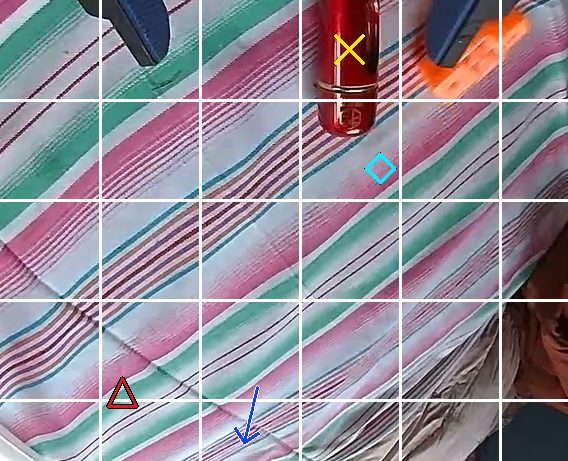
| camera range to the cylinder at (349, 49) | 156 millimeters |
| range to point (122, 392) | 240 millimeters |
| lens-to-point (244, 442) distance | 318 millimeters |
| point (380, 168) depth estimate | 224 millimeters |
